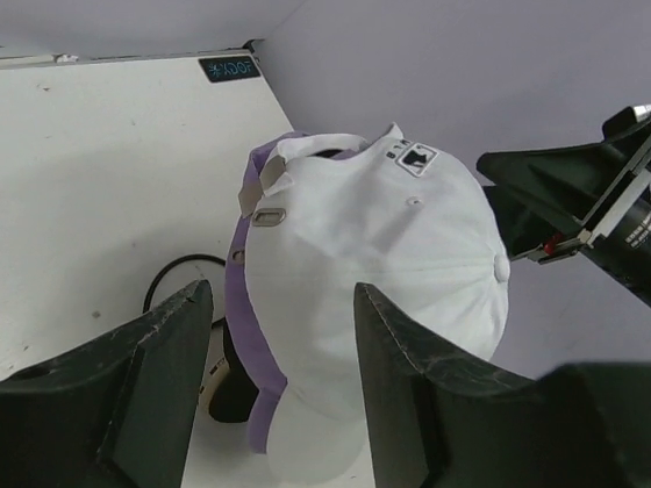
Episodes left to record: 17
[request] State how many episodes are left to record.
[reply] 17 episodes
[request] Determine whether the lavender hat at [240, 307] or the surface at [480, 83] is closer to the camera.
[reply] The lavender hat at [240, 307]
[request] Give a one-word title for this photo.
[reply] Caps
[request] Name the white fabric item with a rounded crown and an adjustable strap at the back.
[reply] a baseball cap
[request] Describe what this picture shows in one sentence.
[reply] A robot's dark gripper fingers reach toward a white baseball cap stacked with a lavender one on a white surface, with part of another dark gripper at the right.
